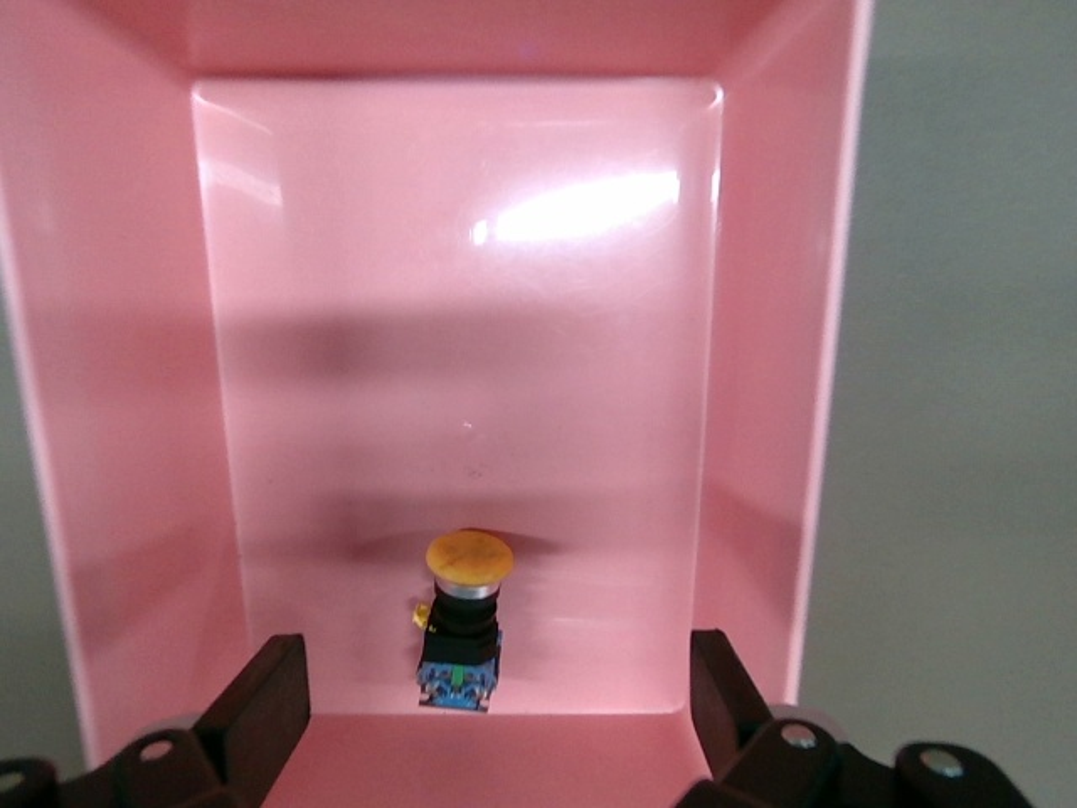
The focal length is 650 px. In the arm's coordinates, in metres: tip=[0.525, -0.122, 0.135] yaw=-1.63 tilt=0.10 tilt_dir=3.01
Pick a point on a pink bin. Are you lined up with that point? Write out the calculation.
Pink bin: pixel (372, 276)
Spot straight below the gripper: (518, 475)
Error right in the picture ~ -0.060 m
Error up in the picture ~ 0.089 m
Picture right, in the arm's axes = (cos(yaw), sin(yaw)) = (cos(-1.63), sin(-1.63)) = (-0.059, -0.998)
Picture up, in the arm's axes = (-sin(yaw), cos(yaw)) = (0.998, -0.059)
Move = error right * picture right + error up * picture up = -0.060 * (-0.059, -0.998) + 0.089 * (0.998, -0.059) = (0.092, 0.055) m
Target = tip + move = (0.525, -0.122) + (0.092, 0.055) = (0.617, -0.067) m
Length of the move = sqrt(0.092**2 + 0.055**2) = 0.107 m
Lined up (within 0.02 m)? 0.107 >= 0.02, so no
